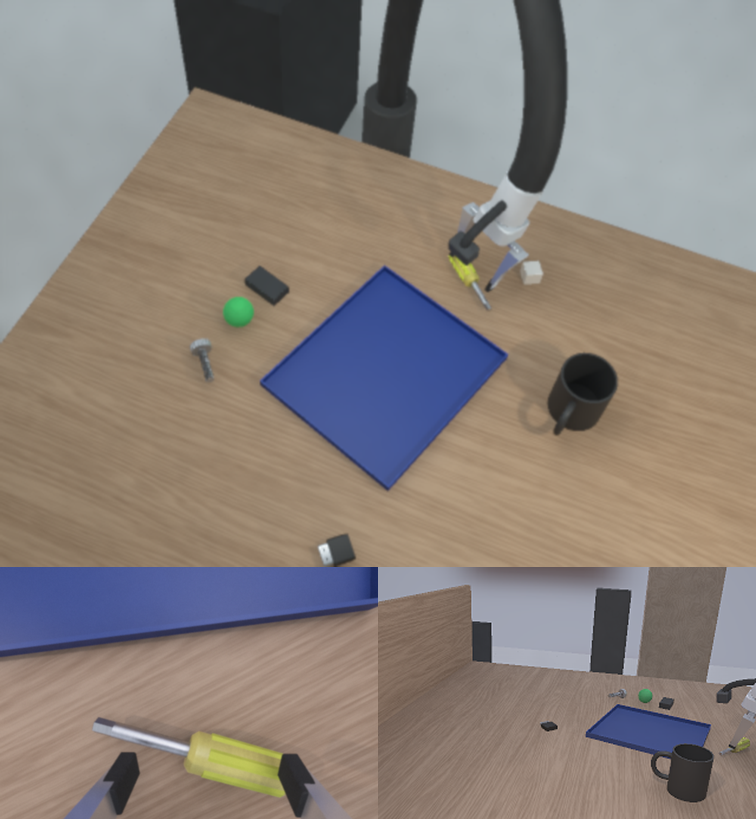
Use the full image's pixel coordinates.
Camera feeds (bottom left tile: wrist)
What's the z-distance of the screwdriver at x=208, y=756 from the camera (cm)?
9.8cm
